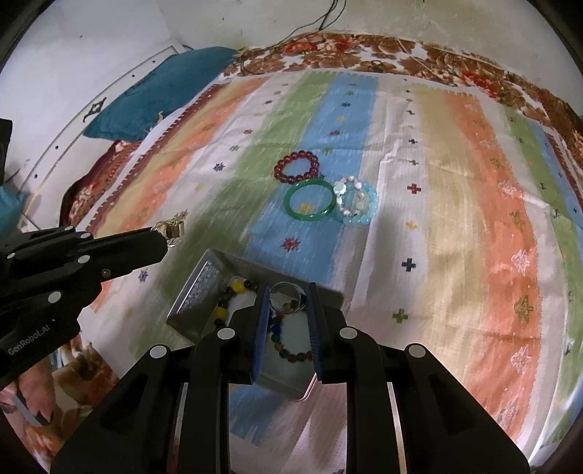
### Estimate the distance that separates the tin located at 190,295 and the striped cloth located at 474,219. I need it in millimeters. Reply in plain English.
Measured in 3D, the distance from the tin located at 190,295 to the striped cloth located at 474,219 is 356 mm.

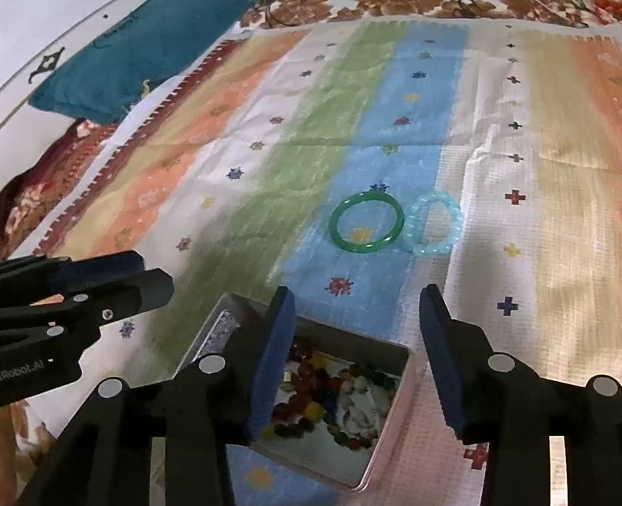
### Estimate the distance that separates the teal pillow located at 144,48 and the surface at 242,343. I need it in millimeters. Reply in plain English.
Measured in 3D, the distance from the teal pillow located at 144,48 to the surface at 242,343 is 868 mm.

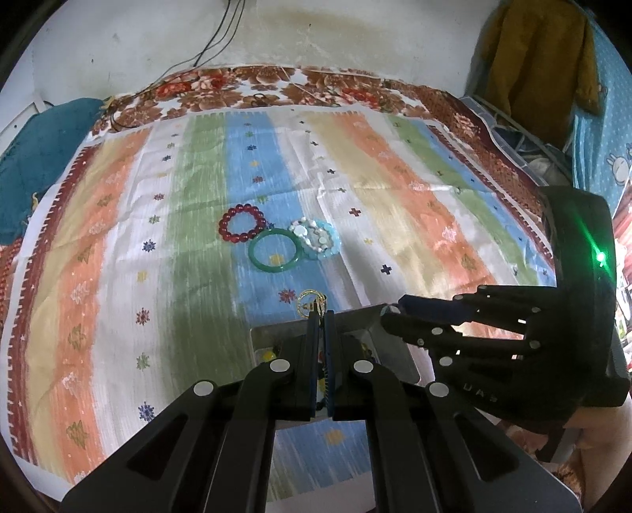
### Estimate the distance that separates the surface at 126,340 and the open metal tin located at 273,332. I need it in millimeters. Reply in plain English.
Measured in 3D, the distance from the surface at 126,340 to the open metal tin located at 273,332 is 188 mm.

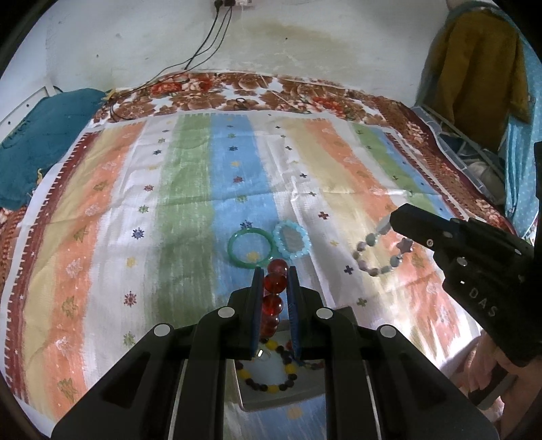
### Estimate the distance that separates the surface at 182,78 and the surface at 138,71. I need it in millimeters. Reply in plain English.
Measured in 3D, the distance from the surface at 182,78 to the surface at 138,71 is 219 mm.

